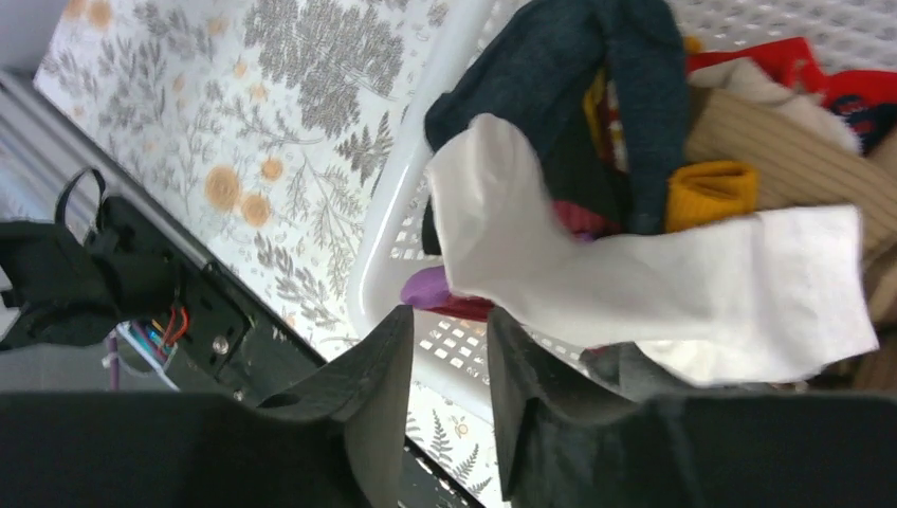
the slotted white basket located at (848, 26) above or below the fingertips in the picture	Above.
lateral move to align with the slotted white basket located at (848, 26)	Right 0.185 m.
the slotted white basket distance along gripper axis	0.137 m.
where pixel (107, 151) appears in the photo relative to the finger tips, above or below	Above.
